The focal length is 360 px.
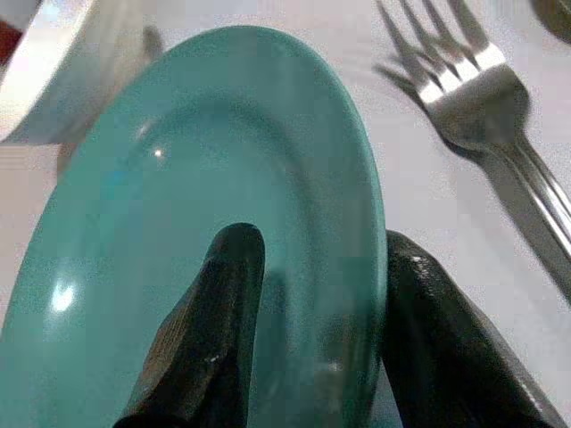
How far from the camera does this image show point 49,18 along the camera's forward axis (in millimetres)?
265

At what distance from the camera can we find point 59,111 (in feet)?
0.598

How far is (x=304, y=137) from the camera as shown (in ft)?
0.381

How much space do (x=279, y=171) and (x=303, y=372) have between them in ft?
0.222

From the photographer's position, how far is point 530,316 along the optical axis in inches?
3.59

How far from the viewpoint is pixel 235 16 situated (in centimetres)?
18.2

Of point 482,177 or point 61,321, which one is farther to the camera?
point 61,321

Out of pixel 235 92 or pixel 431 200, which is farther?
pixel 235 92

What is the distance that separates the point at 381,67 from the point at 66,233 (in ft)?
0.589

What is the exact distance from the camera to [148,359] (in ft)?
0.206

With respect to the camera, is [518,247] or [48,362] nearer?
[518,247]

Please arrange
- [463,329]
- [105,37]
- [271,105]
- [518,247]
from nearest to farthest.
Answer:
[463,329] → [518,247] → [271,105] → [105,37]

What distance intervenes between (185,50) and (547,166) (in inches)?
5.79

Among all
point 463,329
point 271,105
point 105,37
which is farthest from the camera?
point 105,37

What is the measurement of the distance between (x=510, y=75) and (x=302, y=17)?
0.092 meters

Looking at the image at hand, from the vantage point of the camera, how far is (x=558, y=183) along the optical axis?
9.9 cm

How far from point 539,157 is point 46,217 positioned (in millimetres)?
224

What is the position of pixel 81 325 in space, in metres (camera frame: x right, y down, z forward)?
(-0.104, 0.059, 0.184)

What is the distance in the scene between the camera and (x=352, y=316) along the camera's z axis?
0.255 feet

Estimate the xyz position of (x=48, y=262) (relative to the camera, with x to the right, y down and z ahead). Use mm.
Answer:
(-127, 28, 194)

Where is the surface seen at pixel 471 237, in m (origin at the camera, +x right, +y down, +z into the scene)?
(0.054, 0.008, 0.104)

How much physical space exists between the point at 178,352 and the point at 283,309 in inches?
2.22

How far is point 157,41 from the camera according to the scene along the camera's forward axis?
0.748 ft
